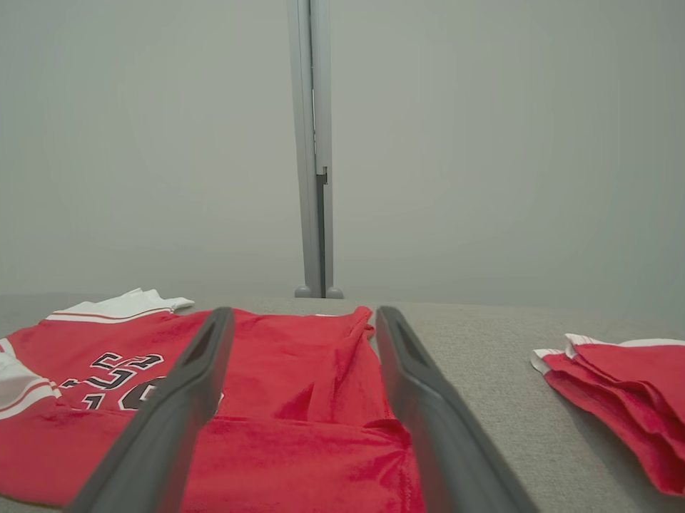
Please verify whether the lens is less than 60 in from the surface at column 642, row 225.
yes

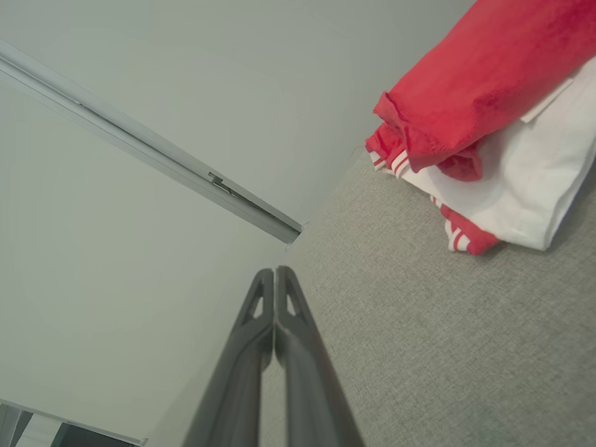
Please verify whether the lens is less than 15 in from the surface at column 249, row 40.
no

